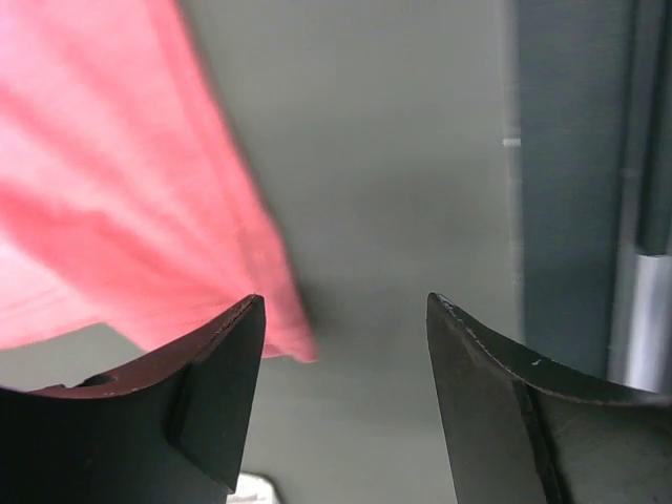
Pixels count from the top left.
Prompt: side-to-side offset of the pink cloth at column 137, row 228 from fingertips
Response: 9.2cm to the left

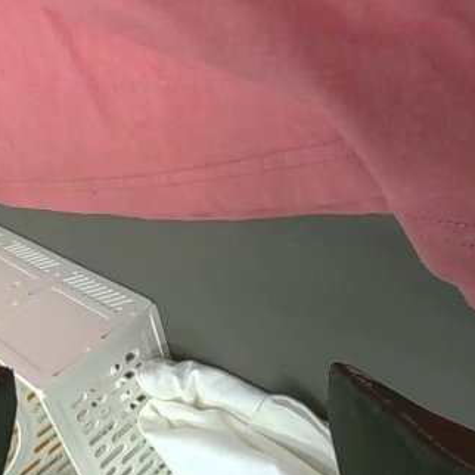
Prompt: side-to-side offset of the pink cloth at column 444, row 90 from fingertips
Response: 6.9cm to the right

